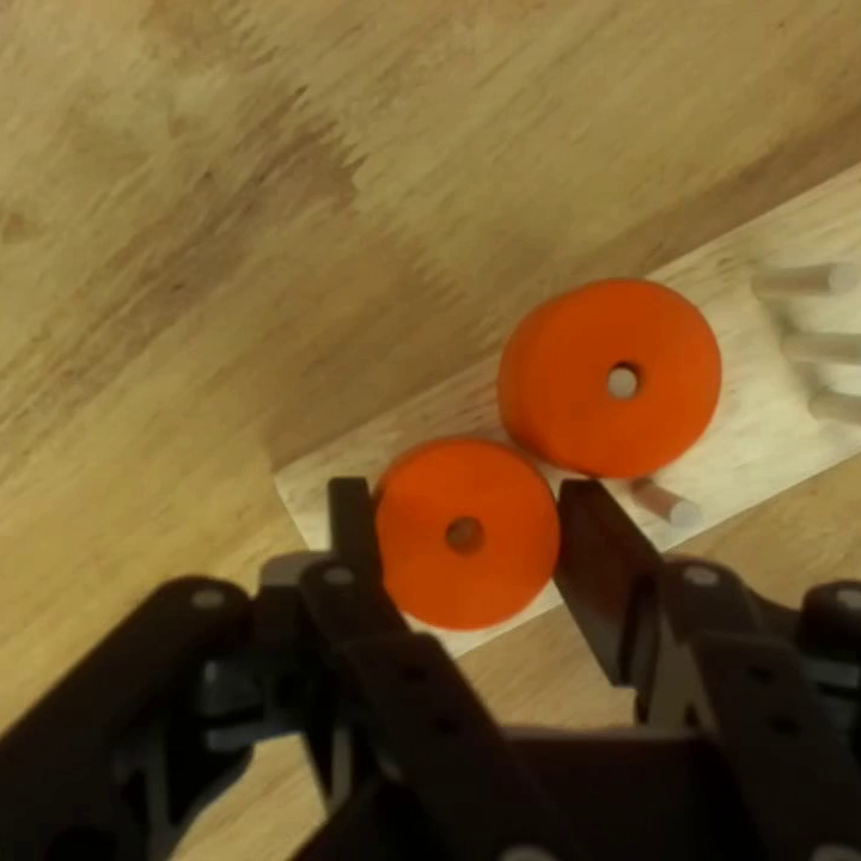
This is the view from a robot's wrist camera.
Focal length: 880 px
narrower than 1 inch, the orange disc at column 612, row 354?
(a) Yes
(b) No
(b) No
